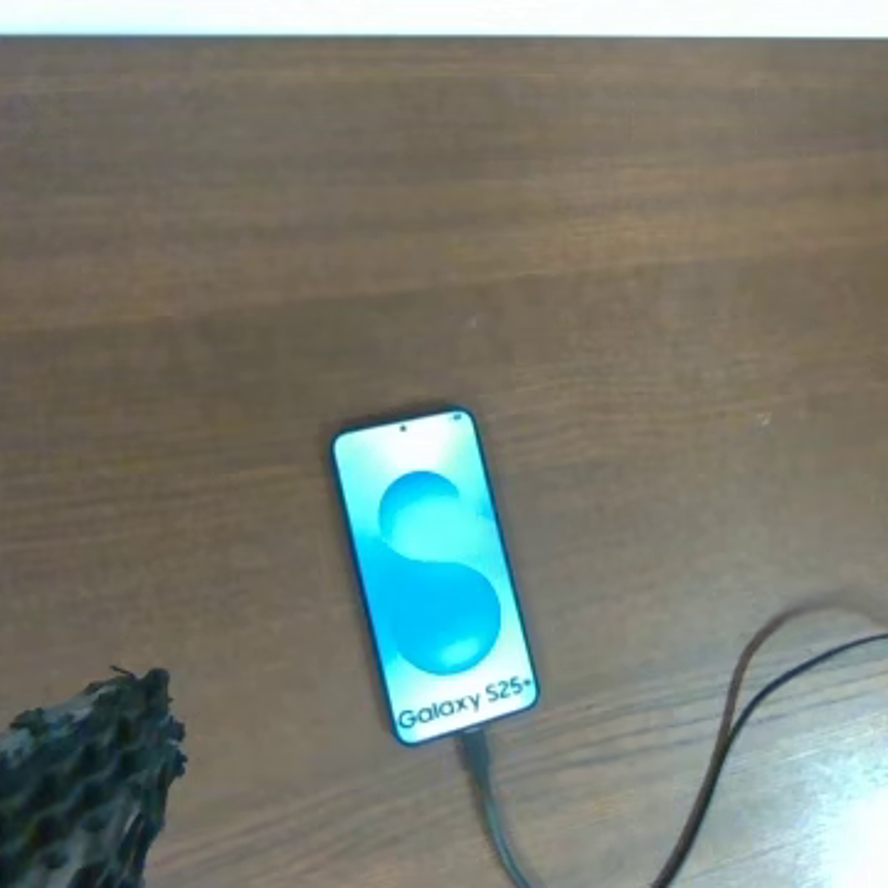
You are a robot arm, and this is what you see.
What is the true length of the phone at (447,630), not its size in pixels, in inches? 6.2 in
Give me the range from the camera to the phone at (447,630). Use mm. 402 mm
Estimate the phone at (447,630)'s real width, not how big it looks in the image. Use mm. 74 mm
